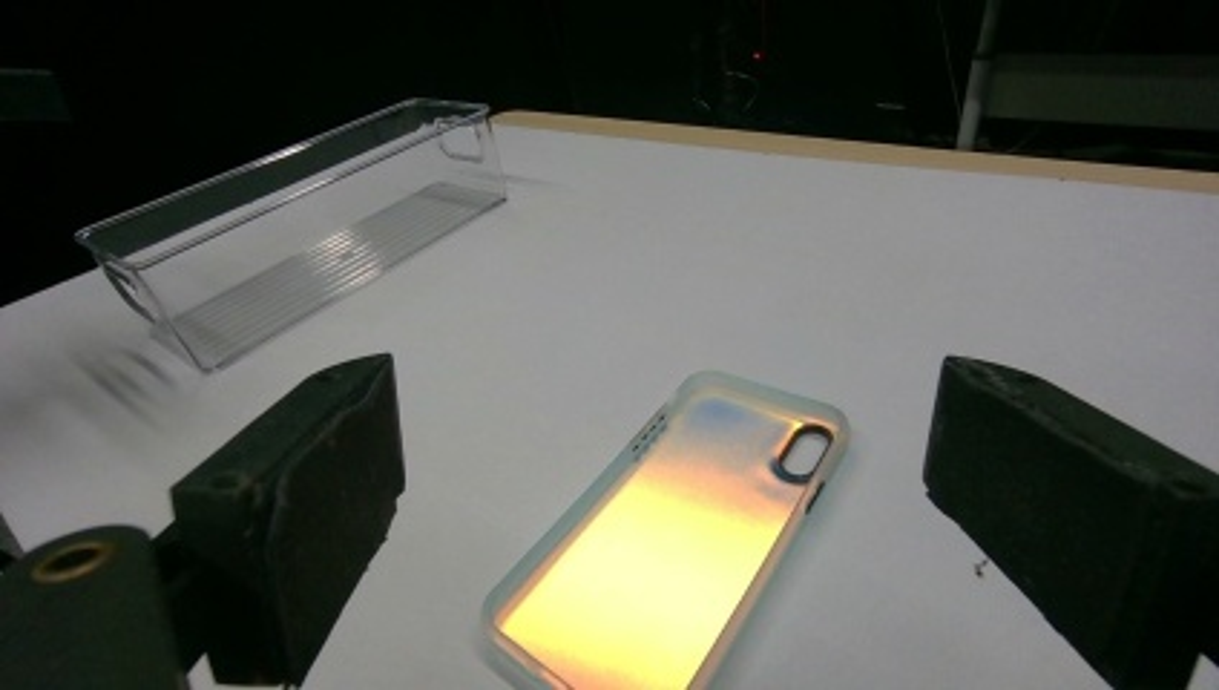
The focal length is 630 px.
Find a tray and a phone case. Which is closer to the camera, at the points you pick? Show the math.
Tray: pixel (231, 257), depth ≈ 37.0 cm
Phone case: pixel (616, 610), depth ≈ 20.6 cm
Depths: 20.6 < 37.0
Closer to the camera: phone case
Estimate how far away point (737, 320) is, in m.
0.327
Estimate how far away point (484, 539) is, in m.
0.237
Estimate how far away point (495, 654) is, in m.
0.200
